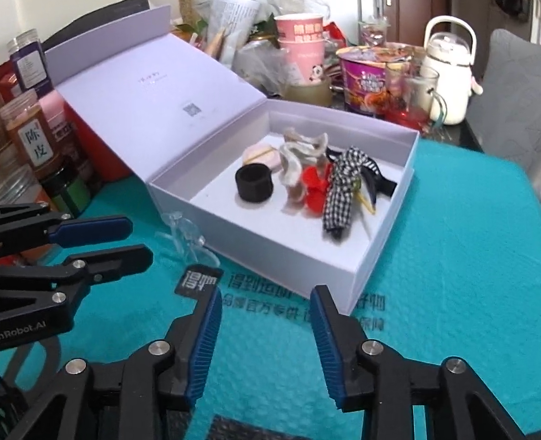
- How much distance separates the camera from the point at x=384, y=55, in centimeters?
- It's about 42.3 centimeters away.
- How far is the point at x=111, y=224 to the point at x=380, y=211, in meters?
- Around 0.248 meters, point to point.
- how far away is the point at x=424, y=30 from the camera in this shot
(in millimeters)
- Depth: 2656 millimeters.
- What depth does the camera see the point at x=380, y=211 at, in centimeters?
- I'd say 28.4 centimeters.
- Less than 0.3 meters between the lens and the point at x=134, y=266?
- Yes
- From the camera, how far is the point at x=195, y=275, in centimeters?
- About 25.8 centimeters.
